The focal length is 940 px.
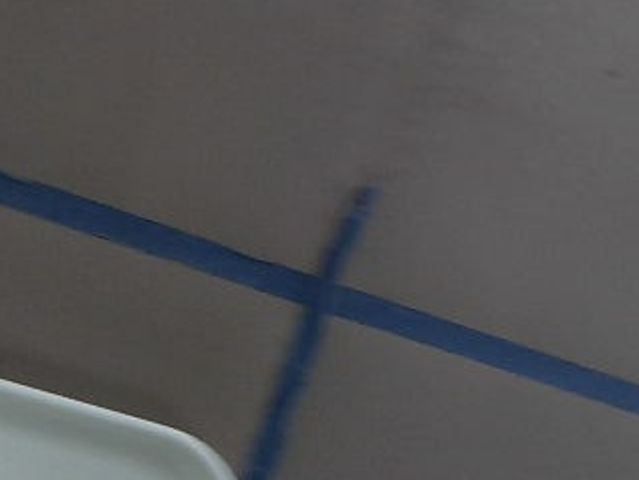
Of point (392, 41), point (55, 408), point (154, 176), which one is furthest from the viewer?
point (392, 41)

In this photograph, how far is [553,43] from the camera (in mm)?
334

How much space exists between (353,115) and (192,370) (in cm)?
9.7

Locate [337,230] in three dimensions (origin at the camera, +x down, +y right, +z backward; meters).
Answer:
(-0.003, 0.006, -0.306)

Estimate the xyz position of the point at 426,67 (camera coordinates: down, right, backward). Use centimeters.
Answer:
(-5.9, 3.7, -32.0)

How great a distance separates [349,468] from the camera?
30.1 centimetres

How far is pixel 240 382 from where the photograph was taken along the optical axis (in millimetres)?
293

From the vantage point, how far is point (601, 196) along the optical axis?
13.17 inches

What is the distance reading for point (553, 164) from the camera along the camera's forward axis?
330 millimetres

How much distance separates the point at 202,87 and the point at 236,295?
6.7 centimetres

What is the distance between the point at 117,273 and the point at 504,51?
0.506ft

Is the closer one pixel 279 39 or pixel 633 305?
pixel 279 39

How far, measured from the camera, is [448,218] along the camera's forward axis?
0.32 metres

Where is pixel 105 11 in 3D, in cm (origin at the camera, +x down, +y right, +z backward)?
(-7.1, -6.6, -29.1)

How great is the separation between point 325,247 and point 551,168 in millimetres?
89

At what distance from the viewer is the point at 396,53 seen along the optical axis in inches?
12.48

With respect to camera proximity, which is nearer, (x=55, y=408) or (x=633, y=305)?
(x=55, y=408)

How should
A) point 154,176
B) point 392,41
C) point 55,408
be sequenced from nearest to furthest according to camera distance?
point 55,408 < point 154,176 < point 392,41

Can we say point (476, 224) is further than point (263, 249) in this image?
Yes

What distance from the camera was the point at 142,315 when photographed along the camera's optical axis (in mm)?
287

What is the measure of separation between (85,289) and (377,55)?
12.2 cm

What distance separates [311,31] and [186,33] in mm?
41

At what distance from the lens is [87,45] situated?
289 millimetres
